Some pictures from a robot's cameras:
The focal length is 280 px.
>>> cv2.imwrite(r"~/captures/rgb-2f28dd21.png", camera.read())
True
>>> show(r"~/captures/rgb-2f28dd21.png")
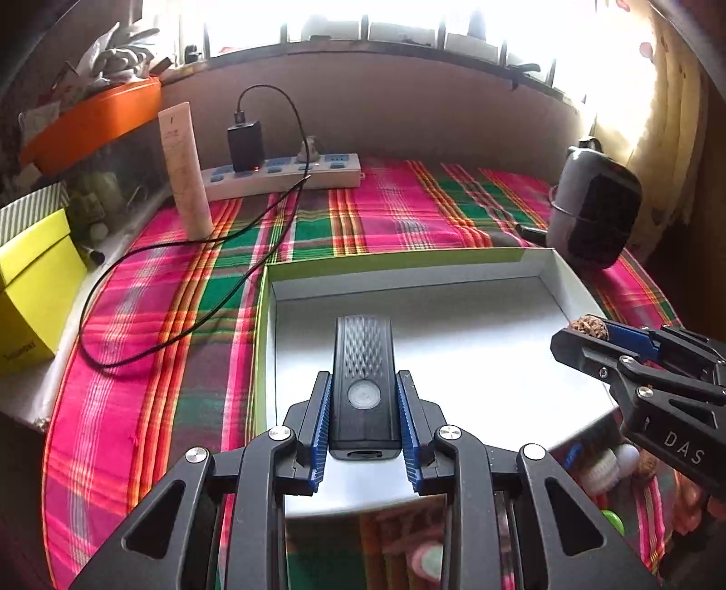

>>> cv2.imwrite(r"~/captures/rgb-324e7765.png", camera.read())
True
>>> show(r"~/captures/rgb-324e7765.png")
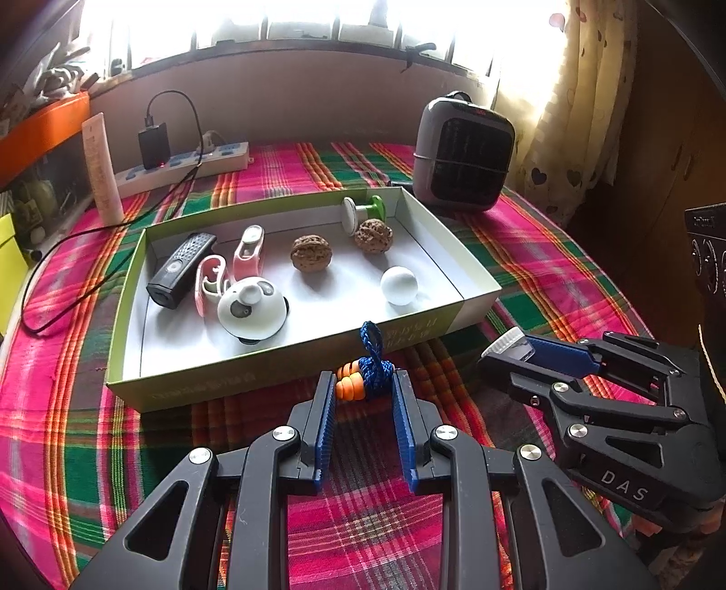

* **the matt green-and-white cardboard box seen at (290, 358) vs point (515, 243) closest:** the matt green-and-white cardboard box seen at (290, 358)
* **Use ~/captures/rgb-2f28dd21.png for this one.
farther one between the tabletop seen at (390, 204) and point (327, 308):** the tabletop seen at (390, 204)
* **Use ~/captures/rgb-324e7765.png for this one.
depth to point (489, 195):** 293 mm
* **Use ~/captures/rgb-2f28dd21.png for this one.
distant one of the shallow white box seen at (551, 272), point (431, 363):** the shallow white box seen at (551, 272)
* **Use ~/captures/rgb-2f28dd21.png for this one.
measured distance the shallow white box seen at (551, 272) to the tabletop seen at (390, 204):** 189 mm
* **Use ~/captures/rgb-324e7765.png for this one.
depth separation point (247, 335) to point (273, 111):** 269 mm
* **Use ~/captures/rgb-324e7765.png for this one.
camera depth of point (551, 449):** 132 mm
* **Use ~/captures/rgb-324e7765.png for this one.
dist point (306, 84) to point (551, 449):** 626 mm
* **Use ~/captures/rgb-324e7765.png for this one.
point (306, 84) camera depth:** 401 mm
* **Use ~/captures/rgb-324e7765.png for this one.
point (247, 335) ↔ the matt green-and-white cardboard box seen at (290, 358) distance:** 39 mm
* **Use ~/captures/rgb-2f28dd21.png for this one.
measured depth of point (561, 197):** 214 mm
